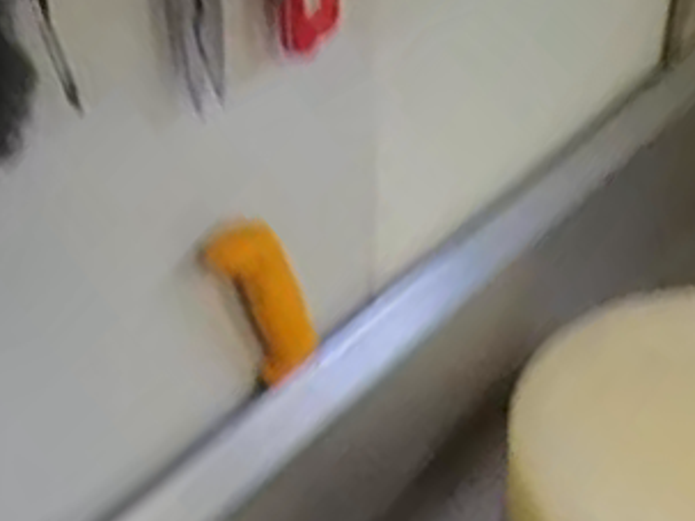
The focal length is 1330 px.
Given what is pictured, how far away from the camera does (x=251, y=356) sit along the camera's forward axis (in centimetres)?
79.3

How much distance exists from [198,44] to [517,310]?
43.9cm

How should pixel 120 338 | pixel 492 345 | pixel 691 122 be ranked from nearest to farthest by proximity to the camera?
pixel 120 338 → pixel 492 345 → pixel 691 122

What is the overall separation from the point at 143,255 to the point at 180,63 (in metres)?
0.125

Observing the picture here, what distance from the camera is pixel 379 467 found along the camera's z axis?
0.928 meters

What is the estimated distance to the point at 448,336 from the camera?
97.1 centimetres

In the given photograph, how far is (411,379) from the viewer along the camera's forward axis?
3.106 ft

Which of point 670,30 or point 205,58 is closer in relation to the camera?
point 205,58

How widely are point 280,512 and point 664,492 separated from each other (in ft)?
0.846

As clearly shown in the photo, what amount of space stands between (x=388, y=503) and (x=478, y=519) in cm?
6.5

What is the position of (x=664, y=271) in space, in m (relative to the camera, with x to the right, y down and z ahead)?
(0.375, 0.013, 1.586)

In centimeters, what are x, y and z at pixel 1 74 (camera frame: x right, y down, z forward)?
(-13.4, -7.2, 51.2)

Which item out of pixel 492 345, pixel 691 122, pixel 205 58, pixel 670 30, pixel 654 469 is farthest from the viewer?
pixel 691 122

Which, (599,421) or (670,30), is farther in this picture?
(670,30)

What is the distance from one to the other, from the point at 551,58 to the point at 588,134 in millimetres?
135

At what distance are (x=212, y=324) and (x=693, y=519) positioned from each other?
1.130 feet

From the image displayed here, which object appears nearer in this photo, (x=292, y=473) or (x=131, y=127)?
(x=131, y=127)

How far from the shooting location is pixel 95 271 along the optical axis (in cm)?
69.9

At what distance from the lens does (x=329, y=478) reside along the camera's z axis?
925mm

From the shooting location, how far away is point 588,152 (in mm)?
1211

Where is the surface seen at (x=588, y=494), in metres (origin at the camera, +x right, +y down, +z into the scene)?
(0.160, 0.155, 0.895)

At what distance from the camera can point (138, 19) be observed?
2.058ft

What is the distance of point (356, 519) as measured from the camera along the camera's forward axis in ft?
3.043
